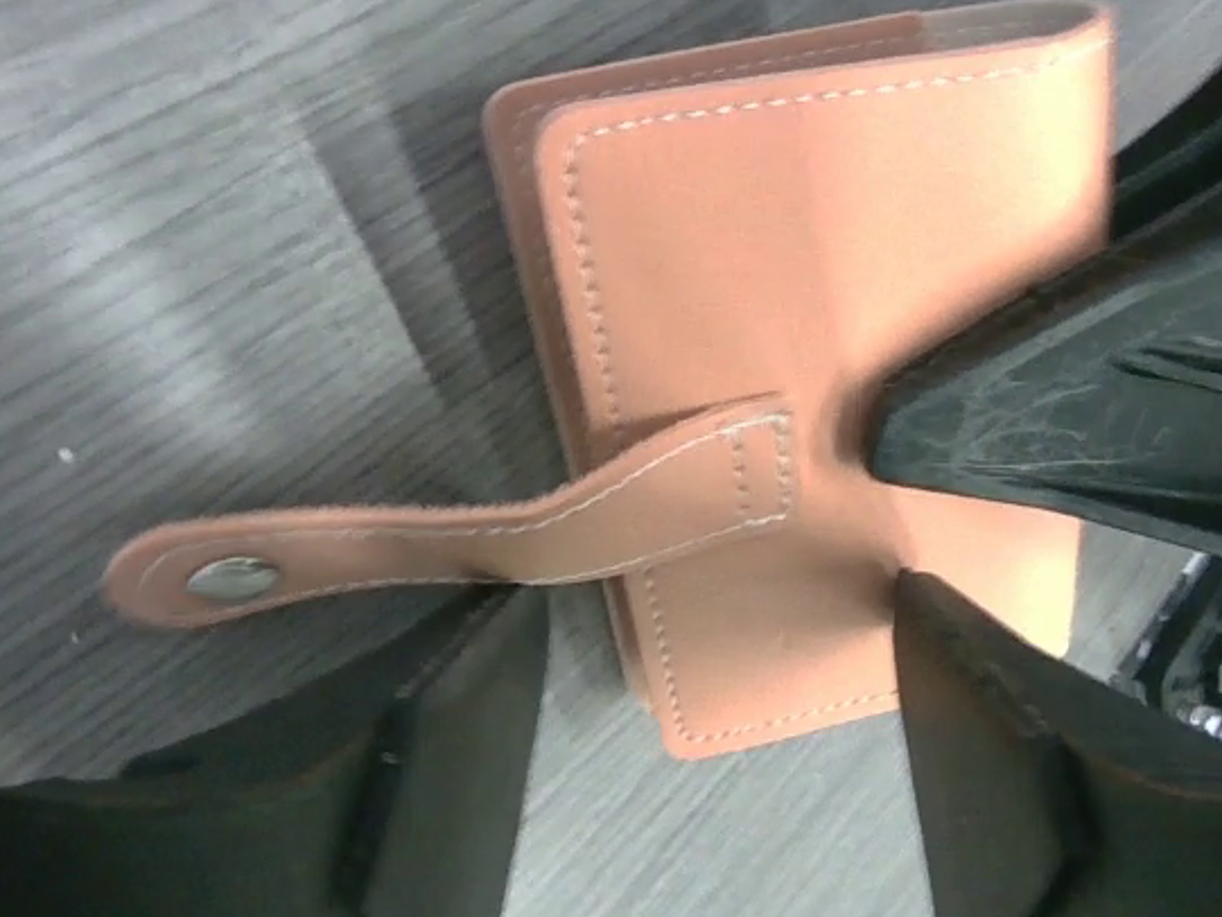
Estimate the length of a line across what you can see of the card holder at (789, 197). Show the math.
Actual size ~ 10.1 cm
Opposite edges: (568, 73), (685, 756)
Size in the image = sqrt((685 - 568)**2 + (756 - 73)**2) = 693 px
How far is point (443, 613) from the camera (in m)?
0.12
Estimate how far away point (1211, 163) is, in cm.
13.9
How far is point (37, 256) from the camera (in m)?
0.10
